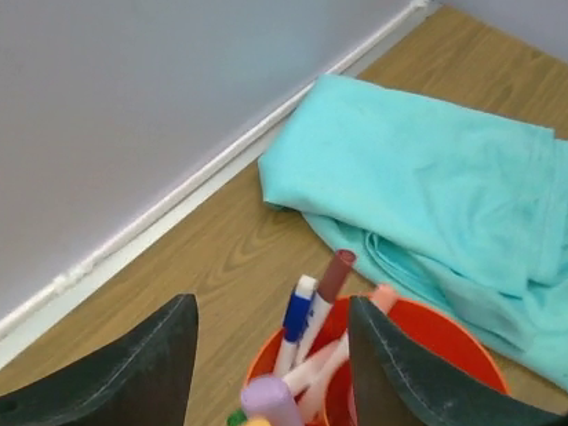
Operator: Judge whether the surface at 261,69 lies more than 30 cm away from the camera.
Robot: yes
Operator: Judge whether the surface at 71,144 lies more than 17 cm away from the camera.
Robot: yes
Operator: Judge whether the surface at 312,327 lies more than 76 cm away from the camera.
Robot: no
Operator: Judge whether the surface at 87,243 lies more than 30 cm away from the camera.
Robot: yes
